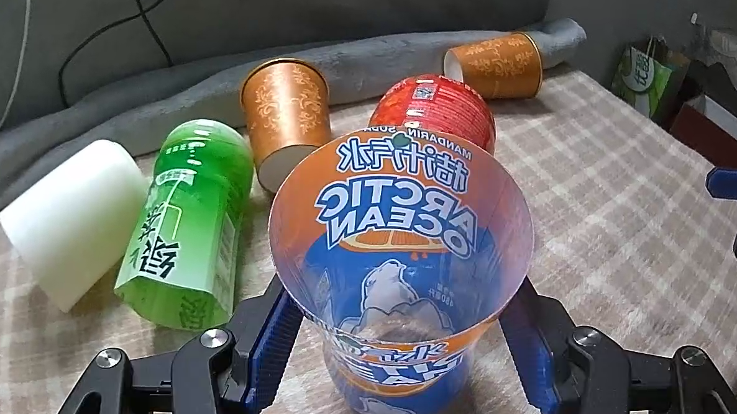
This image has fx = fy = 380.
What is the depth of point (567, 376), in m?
0.068
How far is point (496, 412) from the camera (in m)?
0.157
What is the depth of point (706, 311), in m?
0.198
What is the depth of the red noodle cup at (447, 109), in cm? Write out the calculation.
Actual size ~ 6.9 cm
Edge pixels: (384, 95), (494, 121)
Apparent size = sqrt((494 - 384)**2 + (121 - 95)**2) = 113 px
Distance = focal length * actual size / apparent size = 380 * 6.9 / 113 = 23.2 cm
